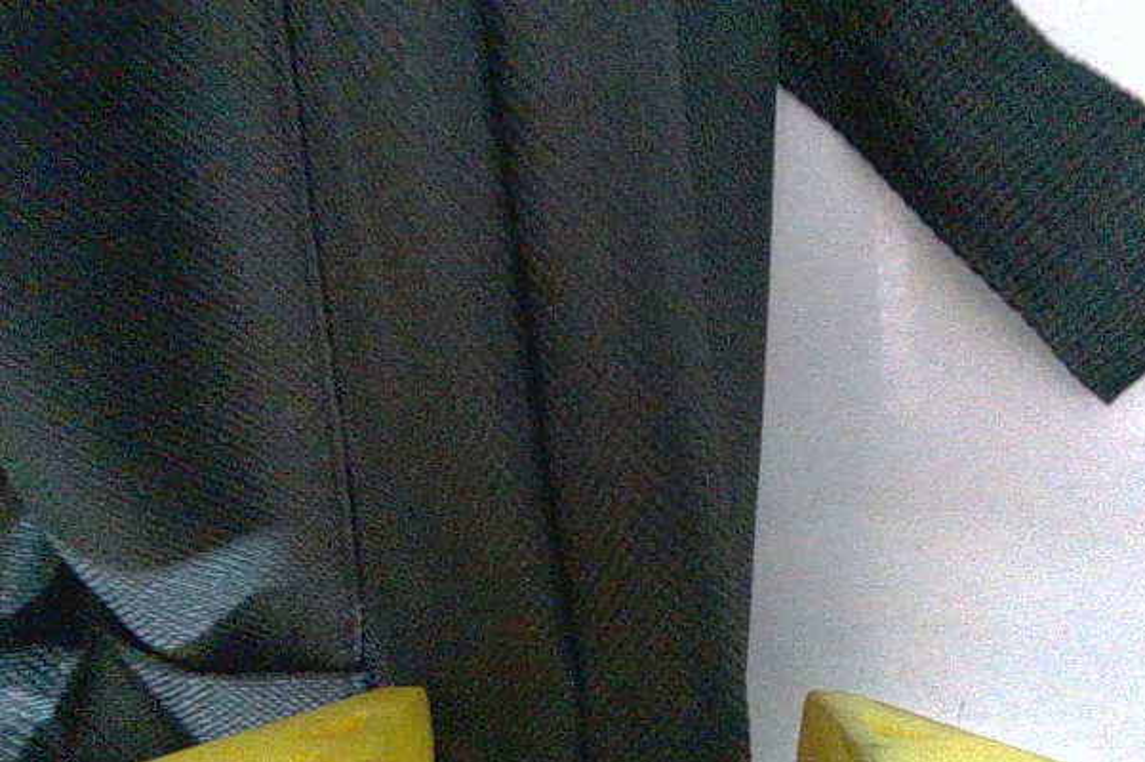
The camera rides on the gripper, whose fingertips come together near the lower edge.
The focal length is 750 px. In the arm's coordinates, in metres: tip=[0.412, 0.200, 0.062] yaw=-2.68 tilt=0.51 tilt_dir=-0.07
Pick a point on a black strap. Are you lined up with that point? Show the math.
Black strap: pixel (991, 174)
Where the gripper would land: (616, 724)
Gap right in the image ≈ 0.035 m
Gap up in the image ≈ 0.068 m
Image right, in the arm's axes = (cos(yaw), sin(yaw)) = (cos(-2.68), sin(-2.68)) = (-0.895, -0.445)
Image up, in the arm's axes = (-sin(yaw), cos(yaw)) = (0.445, -0.895)
Move = gap right × image right + gap up × image up = 0.035 × (-0.895, -0.445) + 0.068 × (0.445, -0.895) = (-0.001, -0.076) m
Goal = tip + move = (0.412, 0.200) + (-0.001, -0.076) = (0.411, 0.124) m
Length of the move = √((-0.001)² + (-0.076)²) = 0.076 m
Lined up (within 0.02 m)? 0.076 ≥ 0.02, so no
